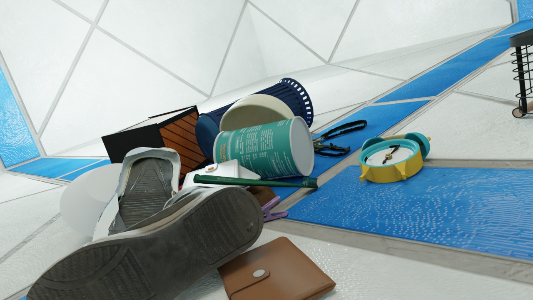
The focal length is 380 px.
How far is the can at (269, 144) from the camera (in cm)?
65.5
